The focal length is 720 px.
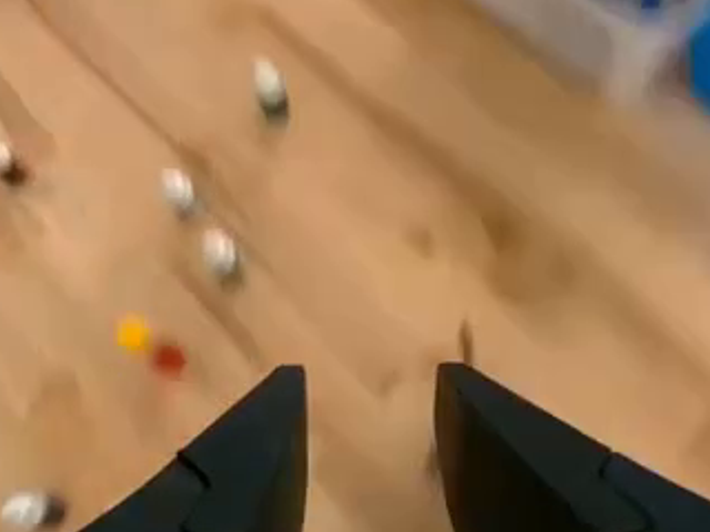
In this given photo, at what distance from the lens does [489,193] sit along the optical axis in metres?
0.45

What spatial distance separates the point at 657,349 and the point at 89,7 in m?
0.47

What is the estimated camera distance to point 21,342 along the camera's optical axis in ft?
1.49

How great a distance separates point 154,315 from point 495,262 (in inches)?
8.42

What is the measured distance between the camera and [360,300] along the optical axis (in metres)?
0.44

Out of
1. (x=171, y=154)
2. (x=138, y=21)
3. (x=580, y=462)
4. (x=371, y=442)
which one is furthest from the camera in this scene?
(x=138, y=21)

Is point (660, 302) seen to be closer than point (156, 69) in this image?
Yes

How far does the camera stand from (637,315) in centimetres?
41.5

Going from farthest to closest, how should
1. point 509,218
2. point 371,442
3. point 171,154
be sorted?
point 171,154 → point 509,218 → point 371,442

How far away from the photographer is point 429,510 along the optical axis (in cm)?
39.1

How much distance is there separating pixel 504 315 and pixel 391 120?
0.492ft

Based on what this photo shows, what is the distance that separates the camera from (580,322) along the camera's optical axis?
0.42 metres

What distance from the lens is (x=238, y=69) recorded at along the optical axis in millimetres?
509

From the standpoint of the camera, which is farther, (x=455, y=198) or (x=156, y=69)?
(x=156, y=69)

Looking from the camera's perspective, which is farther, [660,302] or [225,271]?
[225,271]

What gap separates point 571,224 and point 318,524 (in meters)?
0.23

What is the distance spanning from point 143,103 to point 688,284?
37.5cm

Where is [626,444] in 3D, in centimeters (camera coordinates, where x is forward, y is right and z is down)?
(39.1, 14.5, 9.6)

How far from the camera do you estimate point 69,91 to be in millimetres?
521

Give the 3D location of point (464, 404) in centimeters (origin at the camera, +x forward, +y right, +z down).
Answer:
(9.0, 1.4, 1.7)

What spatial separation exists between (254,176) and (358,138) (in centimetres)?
7.3

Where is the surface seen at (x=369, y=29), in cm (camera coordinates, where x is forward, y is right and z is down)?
(50.7, 0.9, -16.5)

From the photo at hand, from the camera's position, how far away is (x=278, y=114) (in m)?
0.49
